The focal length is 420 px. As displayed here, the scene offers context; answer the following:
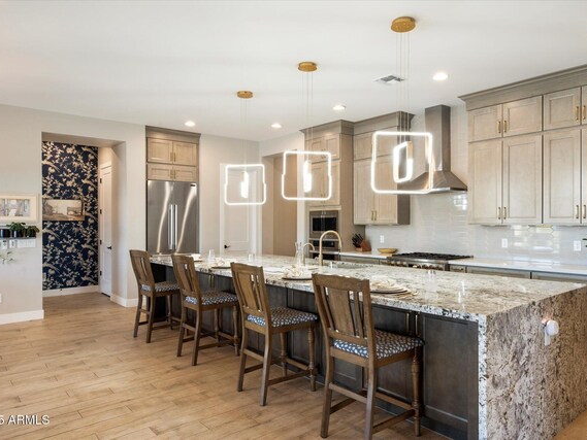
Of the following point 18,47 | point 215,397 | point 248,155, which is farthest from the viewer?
point 248,155

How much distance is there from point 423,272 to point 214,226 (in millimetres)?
4555

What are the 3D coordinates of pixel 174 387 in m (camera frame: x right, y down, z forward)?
(-0.91, 1.30, 3.28)

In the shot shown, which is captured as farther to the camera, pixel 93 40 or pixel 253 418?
pixel 93 40

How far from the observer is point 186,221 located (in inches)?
274

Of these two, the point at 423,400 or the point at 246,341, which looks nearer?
the point at 423,400

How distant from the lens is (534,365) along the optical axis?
227 cm

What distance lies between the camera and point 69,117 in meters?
5.87

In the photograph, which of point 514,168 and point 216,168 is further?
point 216,168

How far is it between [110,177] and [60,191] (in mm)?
1137

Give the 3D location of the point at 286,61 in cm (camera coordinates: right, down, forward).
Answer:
(-7, -147, 391)

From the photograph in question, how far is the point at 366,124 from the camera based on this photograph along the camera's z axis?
6.11 meters

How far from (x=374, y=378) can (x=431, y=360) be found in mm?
428

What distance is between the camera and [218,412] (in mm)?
2847

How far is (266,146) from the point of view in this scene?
25.4 feet

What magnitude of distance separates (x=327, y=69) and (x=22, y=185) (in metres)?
4.18

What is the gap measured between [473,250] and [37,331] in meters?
5.31

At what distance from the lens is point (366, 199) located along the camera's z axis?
20.1 ft

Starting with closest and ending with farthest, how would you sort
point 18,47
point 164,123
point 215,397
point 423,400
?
point 423,400, point 215,397, point 18,47, point 164,123

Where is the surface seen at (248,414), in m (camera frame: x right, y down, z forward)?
(-0.30, 1.29, 2.81)

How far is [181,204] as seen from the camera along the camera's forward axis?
22.6ft

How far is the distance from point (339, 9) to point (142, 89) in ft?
8.84

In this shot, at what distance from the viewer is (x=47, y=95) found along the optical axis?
16.4 feet
